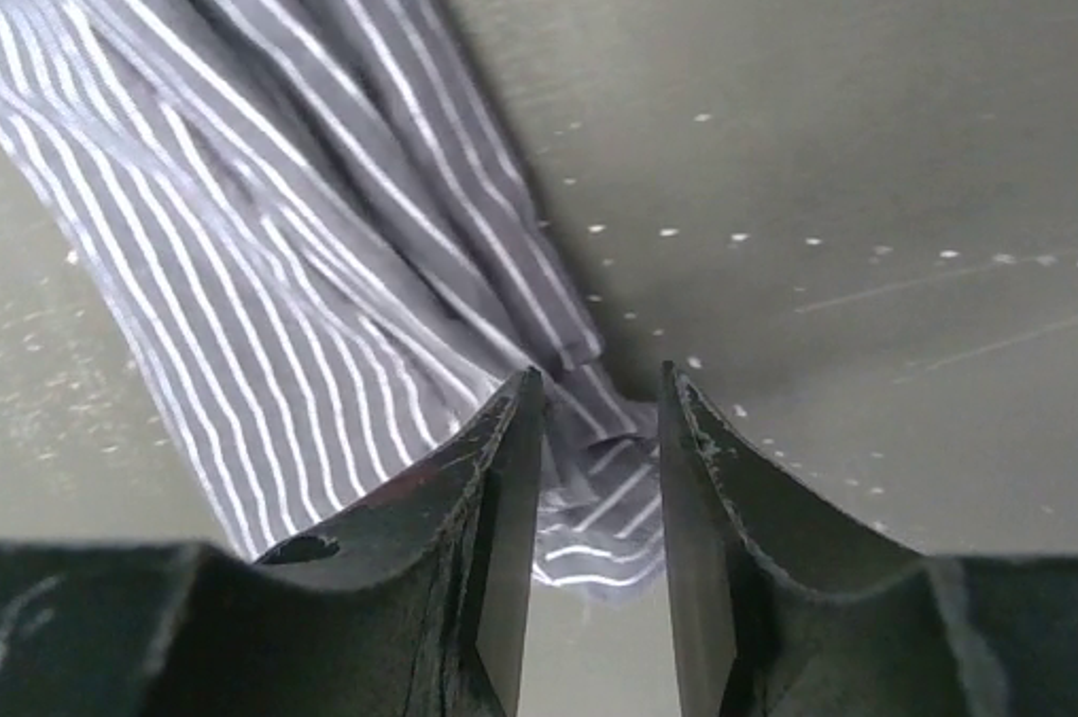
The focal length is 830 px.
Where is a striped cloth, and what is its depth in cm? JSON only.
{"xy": [204, 45], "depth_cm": 14.4}
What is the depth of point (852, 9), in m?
0.16
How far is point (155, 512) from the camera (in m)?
0.22
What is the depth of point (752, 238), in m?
0.18
